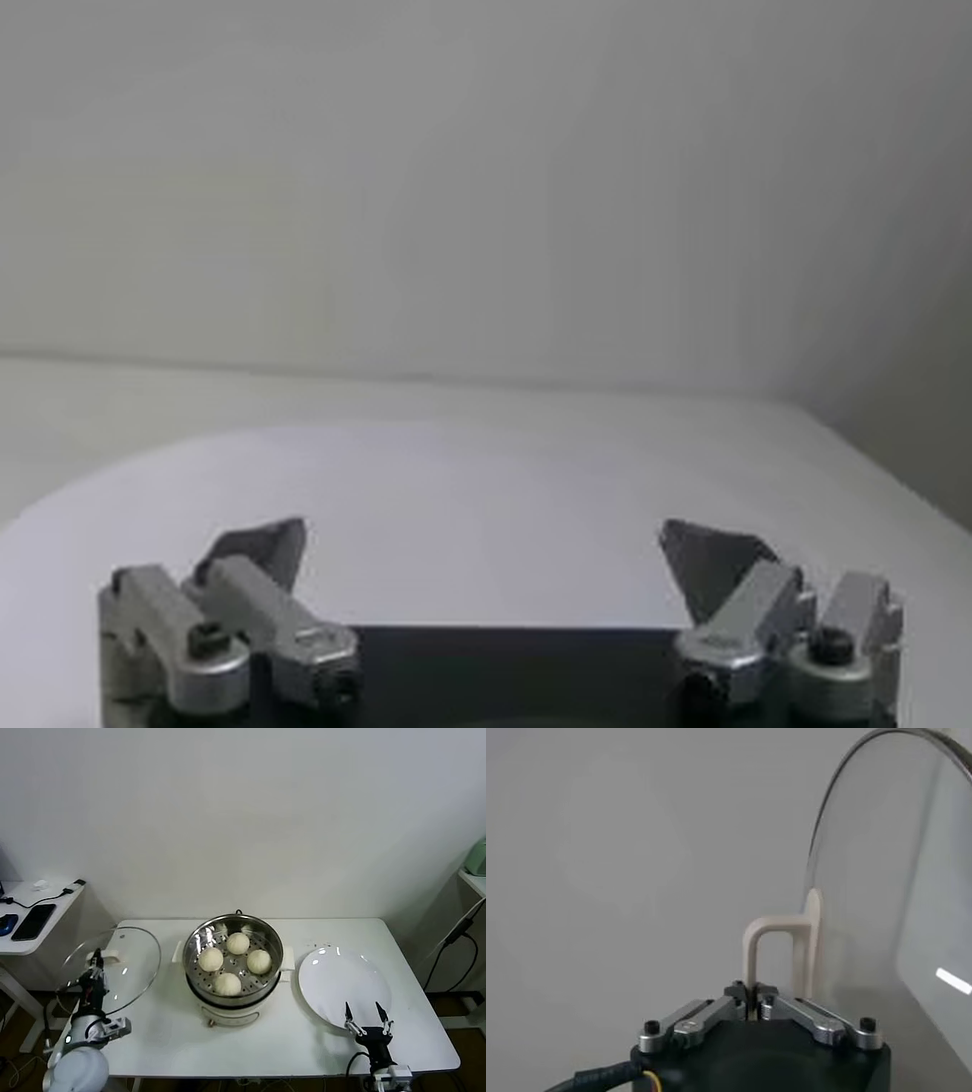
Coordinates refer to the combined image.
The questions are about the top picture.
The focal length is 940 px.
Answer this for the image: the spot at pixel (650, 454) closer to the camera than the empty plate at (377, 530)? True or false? False
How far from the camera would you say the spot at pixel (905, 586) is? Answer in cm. 42.8cm
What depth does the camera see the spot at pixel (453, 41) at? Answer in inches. 23.5in
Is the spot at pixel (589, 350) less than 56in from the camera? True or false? True
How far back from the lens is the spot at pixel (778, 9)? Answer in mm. 611mm
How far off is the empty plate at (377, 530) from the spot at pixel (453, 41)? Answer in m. 0.333m
